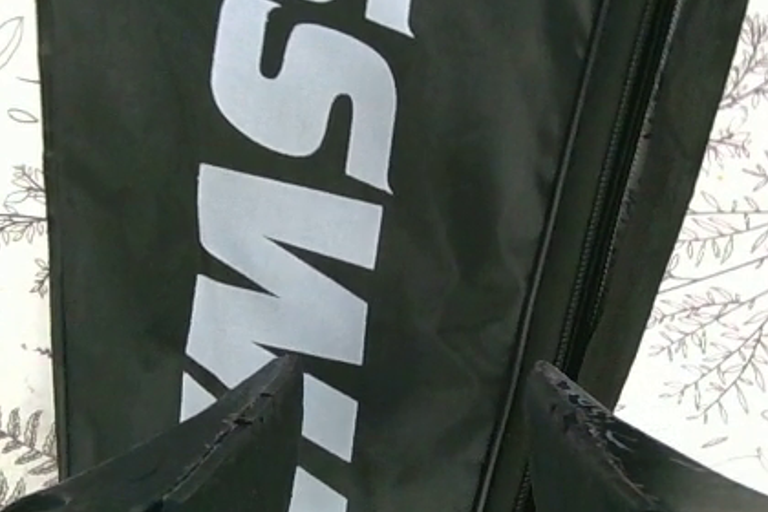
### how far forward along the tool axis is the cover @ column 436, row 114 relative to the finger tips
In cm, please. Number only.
7.4

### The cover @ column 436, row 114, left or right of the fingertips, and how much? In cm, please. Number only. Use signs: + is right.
0.6

